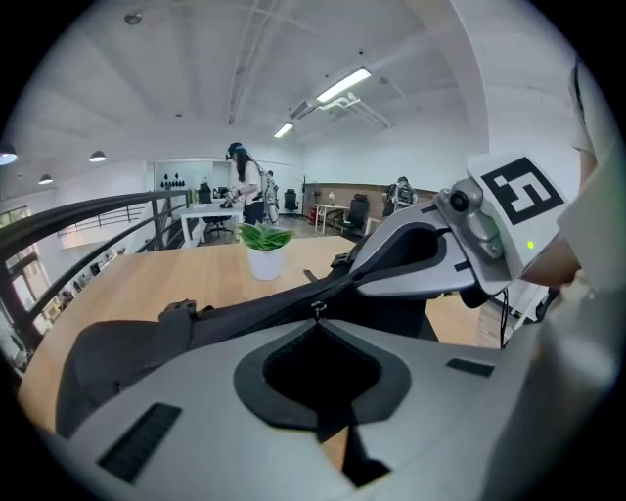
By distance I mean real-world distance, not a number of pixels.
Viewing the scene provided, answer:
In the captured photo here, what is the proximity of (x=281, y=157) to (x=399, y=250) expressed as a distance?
243.50 inches

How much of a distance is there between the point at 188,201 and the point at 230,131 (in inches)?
155.77

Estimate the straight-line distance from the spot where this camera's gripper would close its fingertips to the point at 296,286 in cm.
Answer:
29.2

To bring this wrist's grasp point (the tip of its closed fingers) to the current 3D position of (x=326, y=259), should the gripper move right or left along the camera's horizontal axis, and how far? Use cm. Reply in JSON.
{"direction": "right", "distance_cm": 4.1}

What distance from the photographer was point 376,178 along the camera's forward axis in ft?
10.042

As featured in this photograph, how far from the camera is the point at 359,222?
341.5cm

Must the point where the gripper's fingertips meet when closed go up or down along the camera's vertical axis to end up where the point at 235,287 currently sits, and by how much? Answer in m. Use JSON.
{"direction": "down", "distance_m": 0.045}

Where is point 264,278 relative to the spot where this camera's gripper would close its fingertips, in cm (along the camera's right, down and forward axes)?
(-14.6, 2.7, 29.0)

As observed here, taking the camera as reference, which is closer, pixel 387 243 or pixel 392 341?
pixel 392 341

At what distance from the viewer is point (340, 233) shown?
3.921 metres

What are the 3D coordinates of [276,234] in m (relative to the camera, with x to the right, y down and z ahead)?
(-0.096, -0.040, 0.373)

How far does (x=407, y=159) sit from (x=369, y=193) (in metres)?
1.137

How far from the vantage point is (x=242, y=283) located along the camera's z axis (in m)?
0.375

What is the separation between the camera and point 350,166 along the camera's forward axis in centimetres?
356.2

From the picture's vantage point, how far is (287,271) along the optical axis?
0.461 metres

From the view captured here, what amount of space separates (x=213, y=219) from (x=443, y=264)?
139.12 inches

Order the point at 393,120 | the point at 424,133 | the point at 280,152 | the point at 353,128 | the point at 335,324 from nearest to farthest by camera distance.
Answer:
the point at 335,324
the point at 424,133
the point at 393,120
the point at 353,128
the point at 280,152

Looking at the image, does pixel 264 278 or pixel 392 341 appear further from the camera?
pixel 264 278

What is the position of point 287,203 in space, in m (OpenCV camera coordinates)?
(-1.013, -1.785, 5.441)

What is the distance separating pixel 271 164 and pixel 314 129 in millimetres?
2036

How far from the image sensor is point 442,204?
10.8 centimetres

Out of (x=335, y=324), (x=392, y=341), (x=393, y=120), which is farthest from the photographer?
(x=393, y=120)

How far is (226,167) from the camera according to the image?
471.6 cm

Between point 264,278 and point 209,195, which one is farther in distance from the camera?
point 209,195

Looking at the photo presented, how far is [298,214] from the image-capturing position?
18.187 feet

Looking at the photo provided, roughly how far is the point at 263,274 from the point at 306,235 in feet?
10.861

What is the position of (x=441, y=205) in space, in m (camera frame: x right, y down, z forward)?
(0.120, -0.041, 0.110)
